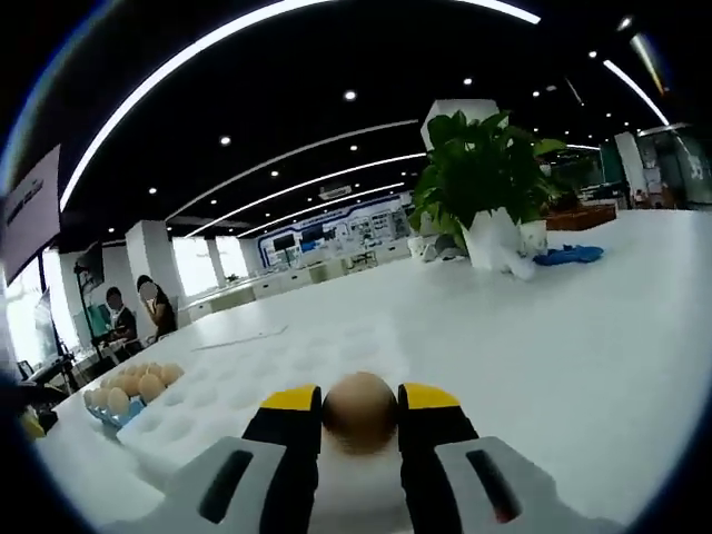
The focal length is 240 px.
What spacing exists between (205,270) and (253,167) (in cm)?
331.4

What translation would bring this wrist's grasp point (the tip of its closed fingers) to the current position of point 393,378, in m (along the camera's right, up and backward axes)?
(0.014, -0.021, -0.035)

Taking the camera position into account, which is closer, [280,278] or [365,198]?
[280,278]

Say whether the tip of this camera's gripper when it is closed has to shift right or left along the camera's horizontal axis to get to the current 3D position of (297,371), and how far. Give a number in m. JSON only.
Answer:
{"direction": "left", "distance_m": 0.072}

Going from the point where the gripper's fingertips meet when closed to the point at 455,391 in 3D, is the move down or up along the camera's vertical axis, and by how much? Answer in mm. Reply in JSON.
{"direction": "down", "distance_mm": 36}

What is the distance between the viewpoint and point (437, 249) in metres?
0.715

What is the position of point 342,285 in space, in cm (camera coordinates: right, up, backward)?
(-6.5, -3.4, -86.3)

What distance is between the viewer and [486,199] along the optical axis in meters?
0.371

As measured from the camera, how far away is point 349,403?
3.62 inches

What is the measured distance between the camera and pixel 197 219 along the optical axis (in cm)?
488.9

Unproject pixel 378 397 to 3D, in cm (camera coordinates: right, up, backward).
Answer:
(0.9, -5.5, -9.7)

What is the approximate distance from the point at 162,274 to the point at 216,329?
14.328 feet

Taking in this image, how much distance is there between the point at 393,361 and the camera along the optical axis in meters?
0.187

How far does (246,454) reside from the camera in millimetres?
46

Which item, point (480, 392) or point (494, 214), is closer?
point (480, 392)

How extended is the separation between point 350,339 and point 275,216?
6.186 metres

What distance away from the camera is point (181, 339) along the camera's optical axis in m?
0.659

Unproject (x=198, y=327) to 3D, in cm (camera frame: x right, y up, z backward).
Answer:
(-69.1, -22.0, -81.7)

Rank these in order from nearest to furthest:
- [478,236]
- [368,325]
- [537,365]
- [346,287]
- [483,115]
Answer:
[537,365], [368,325], [478,236], [346,287], [483,115]

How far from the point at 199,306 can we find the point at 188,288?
2.571m

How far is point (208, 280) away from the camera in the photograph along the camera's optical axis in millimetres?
5335

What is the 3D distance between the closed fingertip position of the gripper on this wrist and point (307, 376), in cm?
9.7

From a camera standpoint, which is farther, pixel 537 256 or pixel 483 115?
pixel 483 115

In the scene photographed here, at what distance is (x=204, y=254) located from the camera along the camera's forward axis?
5.392 m

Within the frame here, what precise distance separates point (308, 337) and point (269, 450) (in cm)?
26.2

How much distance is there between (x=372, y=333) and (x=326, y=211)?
5.778 meters

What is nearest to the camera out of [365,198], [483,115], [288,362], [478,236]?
[288,362]
